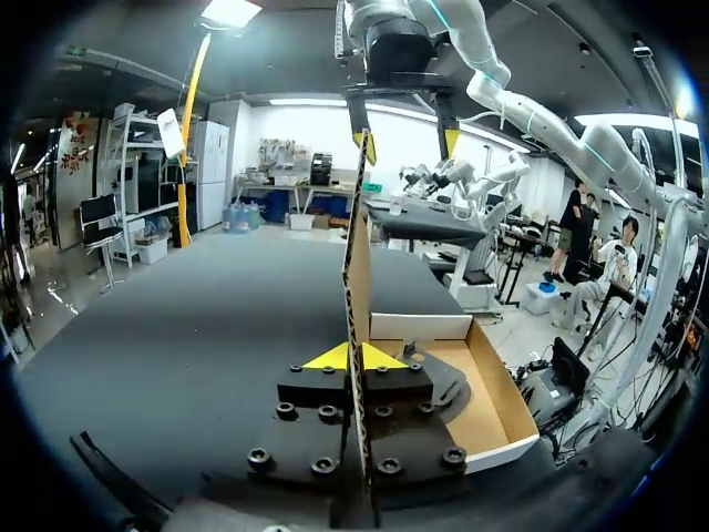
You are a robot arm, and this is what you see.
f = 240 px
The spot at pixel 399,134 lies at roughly 439 cm from the camera.
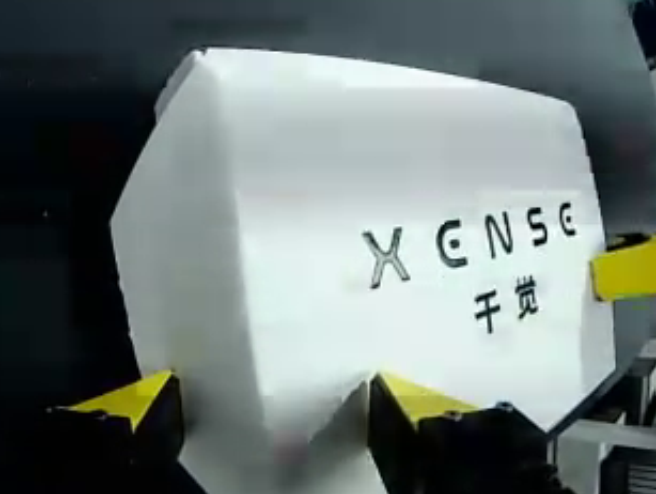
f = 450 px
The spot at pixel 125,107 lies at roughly 12 cm from the camera.
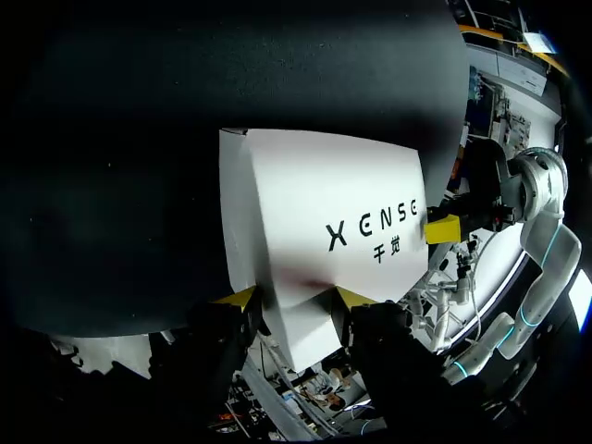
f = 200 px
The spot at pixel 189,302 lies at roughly 16 cm from the camera.
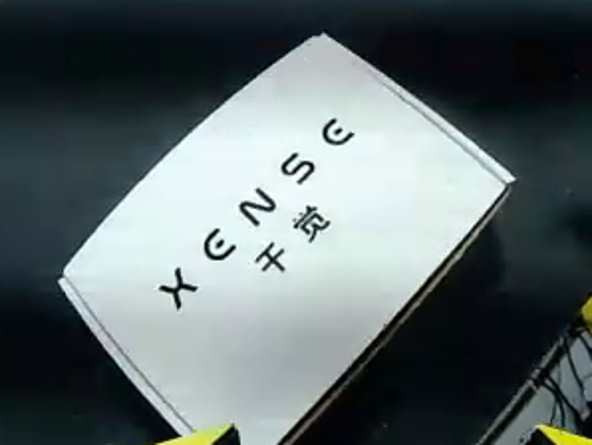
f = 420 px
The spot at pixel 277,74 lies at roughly 22 cm from the camera.
